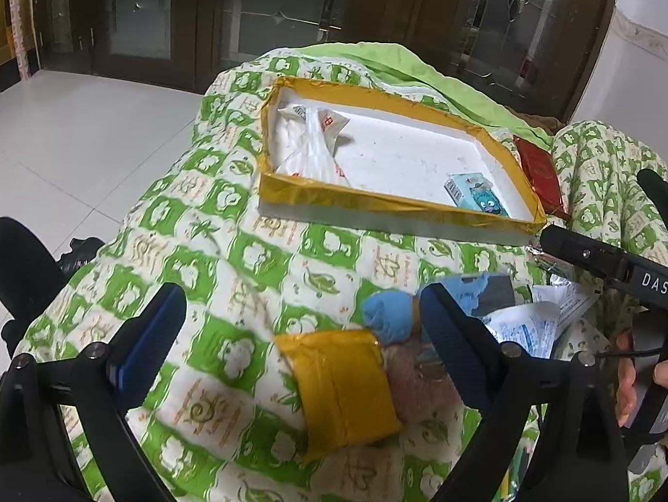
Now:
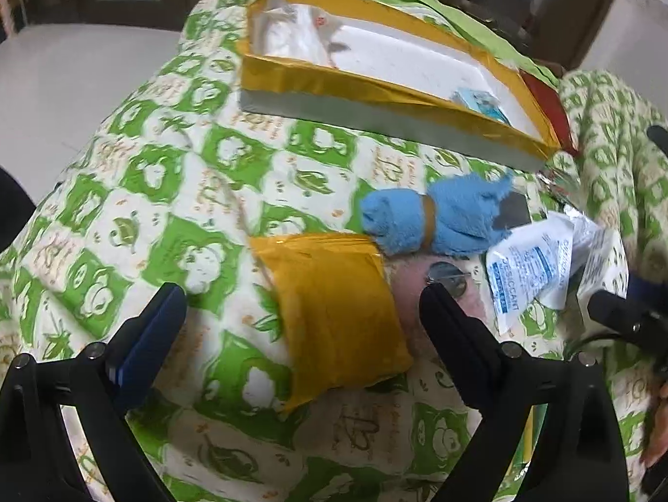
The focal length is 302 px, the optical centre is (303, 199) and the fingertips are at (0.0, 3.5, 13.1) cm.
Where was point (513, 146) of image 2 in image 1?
[502, 228]
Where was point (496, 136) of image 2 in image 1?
[485, 224]
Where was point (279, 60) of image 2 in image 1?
[294, 179]
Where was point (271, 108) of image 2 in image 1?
[287, 214]
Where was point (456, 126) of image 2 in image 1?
[449, 220]
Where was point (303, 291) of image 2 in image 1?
[317, 374]
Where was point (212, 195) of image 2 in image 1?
[242, 300]
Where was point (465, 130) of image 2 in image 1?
[457, 222]
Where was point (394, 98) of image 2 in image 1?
[393, 207]
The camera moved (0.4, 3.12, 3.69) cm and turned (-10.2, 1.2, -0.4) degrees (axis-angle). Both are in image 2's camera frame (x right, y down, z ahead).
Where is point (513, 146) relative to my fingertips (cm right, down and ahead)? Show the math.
Same point in image 1: (502, 228)
Lens distortion: too large to triangulate
Estimated depth ≈ 20.6 cm
Right of the camera ≈ 17.8 cm
Down from the camera ≈ -4.5 cm
From the fingertips = (right, down, depth) - fingertips = (17.8, -4.5, 20.6) - (0.0, 3.5, 13.1) = (17.8, -8.0, 7.5) cm
Is that point where the fingertips would close? no
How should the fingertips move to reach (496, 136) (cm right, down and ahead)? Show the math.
Same point in image 1: (485, 224)
Lens distortion: too large to triangulate
Estimated depth ≈ 19.9 cm
Right of the camera ≈ 15.2 cm
Down from the camera ≈ -5.0 cm
From the fingertips = (right, down, depth) - fingertips = (15.2, -5.0, 19.9) - (0.0, 3.5, 13.1) = (15.2, -8.5, 6.8) cm
Is that point where the fingertips would close? no
